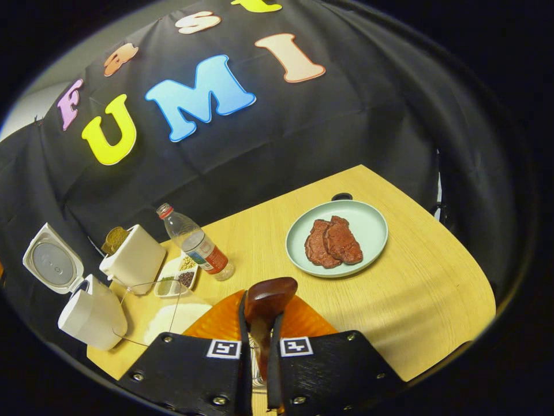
pixel (326,332) distance to camera ... 8cm
pixel (168,198) depth value ... 65cm
shallower of pixel (313,107) and pixel (218,166) ... pixel (313,107)
pixel (381,122) camera depth ... 54cm
measured depth of pixel (236,162) ... 61cm
viewer distance to pixel (345,165) ... 63cm
